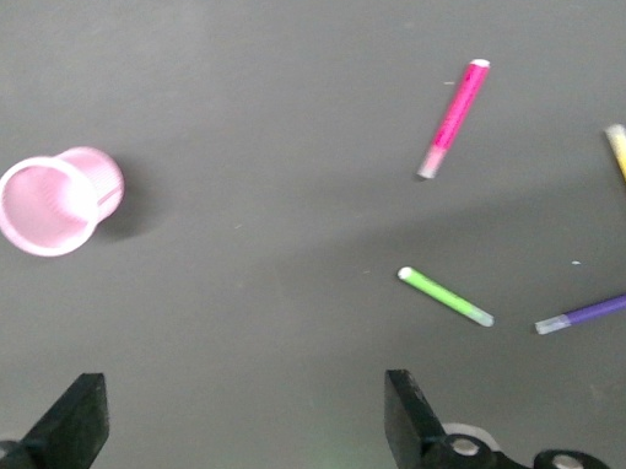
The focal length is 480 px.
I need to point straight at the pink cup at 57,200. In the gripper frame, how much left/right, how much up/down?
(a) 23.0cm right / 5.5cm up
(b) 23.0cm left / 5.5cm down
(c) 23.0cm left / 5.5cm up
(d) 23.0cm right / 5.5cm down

(c) 23.0cm left / 5.5cm up

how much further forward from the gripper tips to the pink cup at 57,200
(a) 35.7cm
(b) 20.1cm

(a) 35.7cm

